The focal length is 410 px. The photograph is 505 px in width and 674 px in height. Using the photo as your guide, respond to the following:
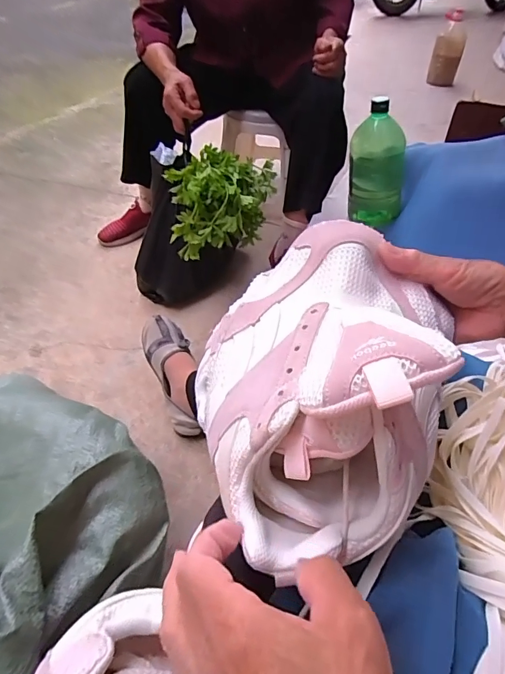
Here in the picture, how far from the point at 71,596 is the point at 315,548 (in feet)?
1.21

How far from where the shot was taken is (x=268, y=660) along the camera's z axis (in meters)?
0.17

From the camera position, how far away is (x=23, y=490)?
1.848 feet

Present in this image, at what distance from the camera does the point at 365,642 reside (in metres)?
0.17

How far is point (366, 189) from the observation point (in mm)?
1213

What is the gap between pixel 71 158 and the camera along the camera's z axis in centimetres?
176.8

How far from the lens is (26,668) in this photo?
1.323 ft

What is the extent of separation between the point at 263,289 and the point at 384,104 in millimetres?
1026

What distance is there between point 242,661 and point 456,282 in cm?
26.7

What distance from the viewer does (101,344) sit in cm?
96.4

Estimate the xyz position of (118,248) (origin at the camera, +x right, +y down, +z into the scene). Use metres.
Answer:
(-0.390, -0.260, 1.226)

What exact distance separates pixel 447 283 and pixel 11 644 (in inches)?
19.20

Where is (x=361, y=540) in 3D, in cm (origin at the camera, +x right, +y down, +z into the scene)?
(6.4, 11.8, 24.3)

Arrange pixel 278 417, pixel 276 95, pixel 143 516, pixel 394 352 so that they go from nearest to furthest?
pixel 394 352 → pixel 278 417 → pixel 143 516 → pixel 276 95

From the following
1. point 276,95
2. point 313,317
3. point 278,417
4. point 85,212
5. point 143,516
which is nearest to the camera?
point 278,417

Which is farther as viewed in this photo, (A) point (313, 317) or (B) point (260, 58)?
(B) point (260, 58)

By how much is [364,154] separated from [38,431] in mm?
1080

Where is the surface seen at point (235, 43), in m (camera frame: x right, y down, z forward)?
(-0.043, -0.750, 1.029)

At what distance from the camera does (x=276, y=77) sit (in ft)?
3.52

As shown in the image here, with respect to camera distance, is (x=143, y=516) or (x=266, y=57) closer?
(x=143, y=516)

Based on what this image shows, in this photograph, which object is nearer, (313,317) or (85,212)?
(313,317)

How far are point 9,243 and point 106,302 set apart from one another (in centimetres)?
47.4

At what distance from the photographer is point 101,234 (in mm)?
1229
